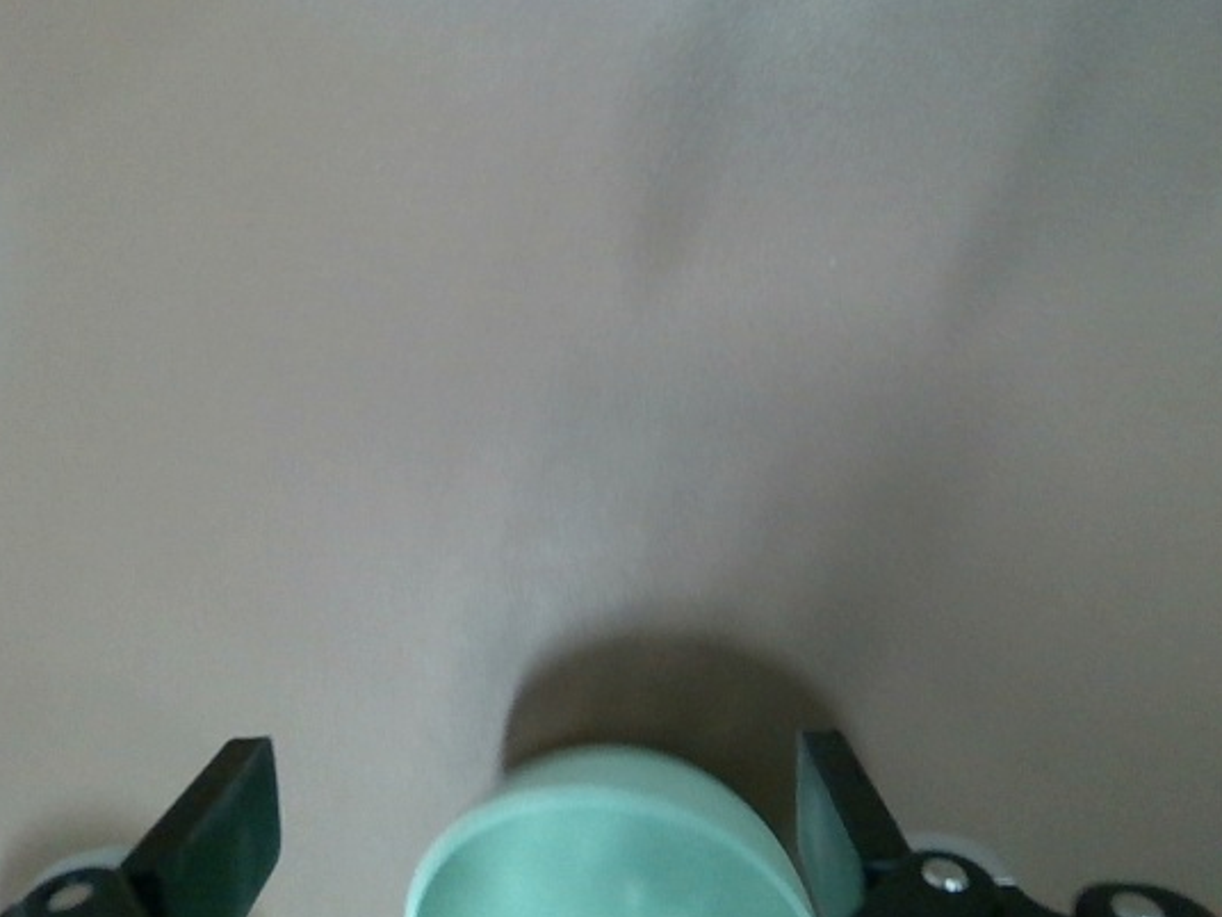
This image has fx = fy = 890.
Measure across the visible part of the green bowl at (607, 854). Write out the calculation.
Physical span ≈ 11.1 cm
Opposite edges: (425, 856), (785, 856)
Span in pixels = 785 - 425 = 360 px
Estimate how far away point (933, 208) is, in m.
0.24
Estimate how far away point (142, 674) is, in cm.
34.0
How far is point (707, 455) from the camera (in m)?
0.28
